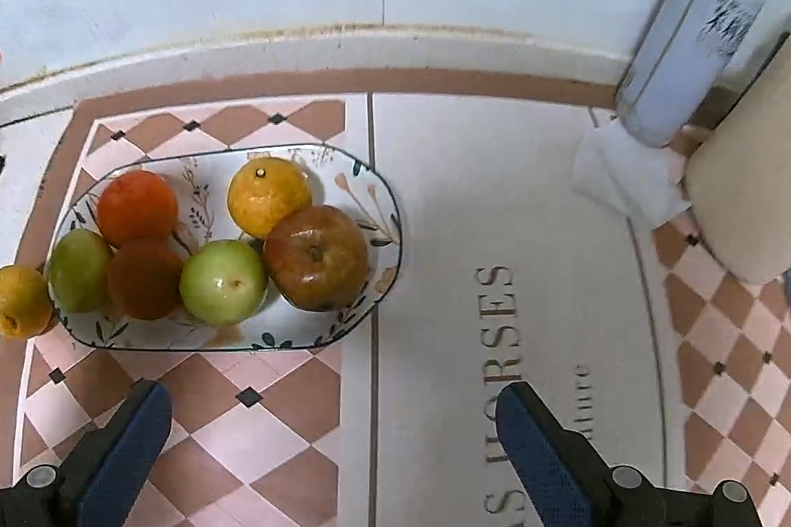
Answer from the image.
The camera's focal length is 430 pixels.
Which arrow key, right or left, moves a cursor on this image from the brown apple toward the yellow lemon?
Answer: left
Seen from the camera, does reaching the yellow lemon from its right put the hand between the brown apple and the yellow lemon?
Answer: yes
